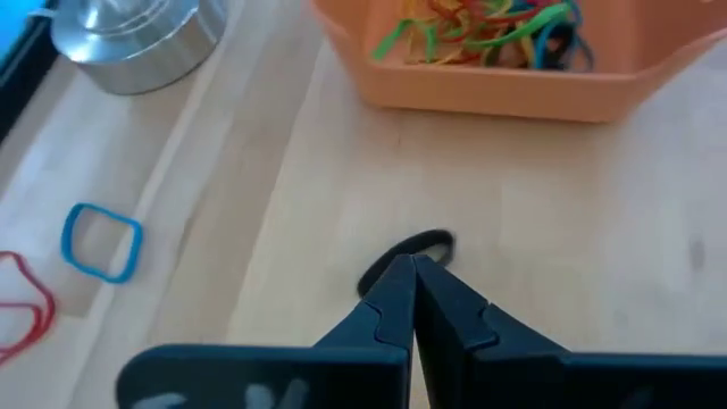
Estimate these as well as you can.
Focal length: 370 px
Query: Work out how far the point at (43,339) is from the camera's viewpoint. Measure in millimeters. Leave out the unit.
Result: 219
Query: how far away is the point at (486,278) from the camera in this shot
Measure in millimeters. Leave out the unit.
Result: 195
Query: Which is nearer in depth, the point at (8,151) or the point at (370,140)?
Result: point at (370,140)
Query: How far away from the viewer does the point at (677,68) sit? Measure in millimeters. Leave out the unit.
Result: 165
